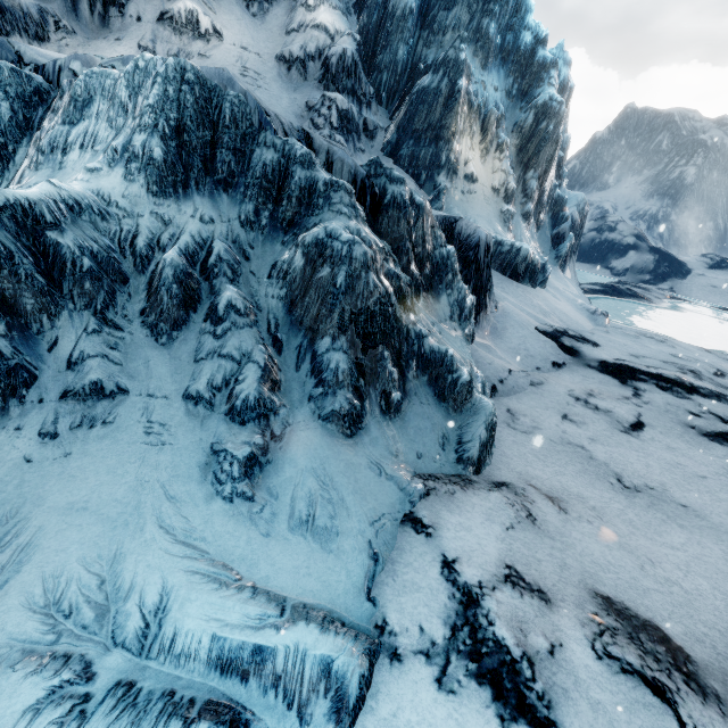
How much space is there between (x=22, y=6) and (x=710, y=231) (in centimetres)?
9815

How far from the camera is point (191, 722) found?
2.36m

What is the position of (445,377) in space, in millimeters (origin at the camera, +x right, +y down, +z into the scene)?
(1408, 226, 6301)

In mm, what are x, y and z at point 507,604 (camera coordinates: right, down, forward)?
(1489, 2489, 3766)

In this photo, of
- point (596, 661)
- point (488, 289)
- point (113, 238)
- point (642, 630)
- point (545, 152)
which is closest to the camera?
point (596, 661)

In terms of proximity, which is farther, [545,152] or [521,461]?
[545,152]

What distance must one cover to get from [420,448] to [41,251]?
17.8 ft

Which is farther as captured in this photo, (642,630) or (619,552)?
(619,552)

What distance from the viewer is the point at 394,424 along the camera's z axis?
570 centimetres

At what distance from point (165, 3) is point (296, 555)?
21148 mm

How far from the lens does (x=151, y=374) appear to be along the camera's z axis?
14.2 feet

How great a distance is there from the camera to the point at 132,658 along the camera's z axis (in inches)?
105

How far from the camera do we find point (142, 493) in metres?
3.55

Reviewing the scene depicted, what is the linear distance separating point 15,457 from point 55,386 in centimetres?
78

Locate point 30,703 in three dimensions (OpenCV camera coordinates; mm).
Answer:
(-2049, 2084, 2234)

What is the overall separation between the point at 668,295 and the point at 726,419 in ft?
105

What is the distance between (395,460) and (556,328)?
392 inches

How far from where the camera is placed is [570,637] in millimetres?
3561

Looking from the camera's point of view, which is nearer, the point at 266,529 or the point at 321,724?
the point at 321,724

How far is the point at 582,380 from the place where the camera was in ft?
32.8

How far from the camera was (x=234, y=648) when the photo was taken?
2844 mm

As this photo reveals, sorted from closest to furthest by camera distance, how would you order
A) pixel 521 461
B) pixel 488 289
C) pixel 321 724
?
pixel 321 724
pixel 521 461
pixel 488 289

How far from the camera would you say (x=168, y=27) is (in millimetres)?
14359
